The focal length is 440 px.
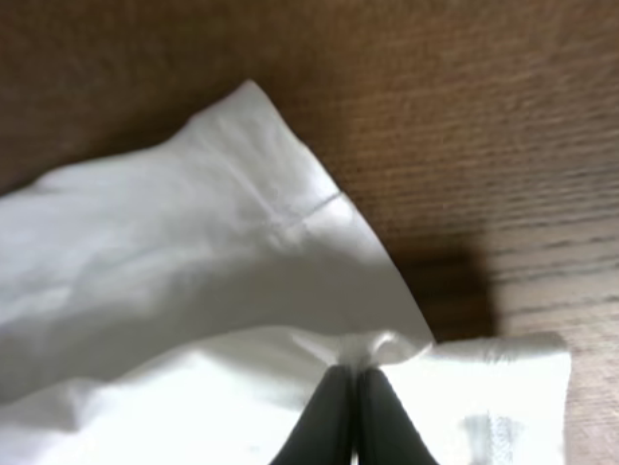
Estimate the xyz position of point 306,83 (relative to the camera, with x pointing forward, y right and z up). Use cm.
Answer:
(11.8, 0.0, 4.0)

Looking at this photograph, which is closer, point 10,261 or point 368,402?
point 368,402

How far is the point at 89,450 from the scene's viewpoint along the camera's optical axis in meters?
0.153

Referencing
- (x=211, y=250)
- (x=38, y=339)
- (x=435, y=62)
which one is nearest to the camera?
(x=435, y=62)

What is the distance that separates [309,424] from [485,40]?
0.099 meters

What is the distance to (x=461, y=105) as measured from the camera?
0.368ft

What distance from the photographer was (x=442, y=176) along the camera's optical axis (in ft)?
0.387

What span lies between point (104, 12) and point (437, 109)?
94 mm

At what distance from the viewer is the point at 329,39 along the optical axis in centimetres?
11.4

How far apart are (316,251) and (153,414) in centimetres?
7.6

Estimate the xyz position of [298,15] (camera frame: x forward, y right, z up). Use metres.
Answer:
(0.114, -0.003, 0.057)

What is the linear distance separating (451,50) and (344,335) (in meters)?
0.085

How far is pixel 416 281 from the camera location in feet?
0.418

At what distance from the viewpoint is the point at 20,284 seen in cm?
15.0

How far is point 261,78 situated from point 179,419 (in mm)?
109

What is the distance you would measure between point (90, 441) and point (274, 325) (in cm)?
7.6

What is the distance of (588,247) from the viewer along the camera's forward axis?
0.116m

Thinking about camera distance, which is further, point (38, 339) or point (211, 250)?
point (38, 339)

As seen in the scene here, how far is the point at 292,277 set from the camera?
130mm

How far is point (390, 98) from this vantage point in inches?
4.53

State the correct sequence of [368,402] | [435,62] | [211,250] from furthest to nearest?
[211,250] → [435,62] → [368,402]

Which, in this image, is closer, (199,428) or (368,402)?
(368,402)

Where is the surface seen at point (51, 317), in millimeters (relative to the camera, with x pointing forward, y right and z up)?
(150, -83, -28)
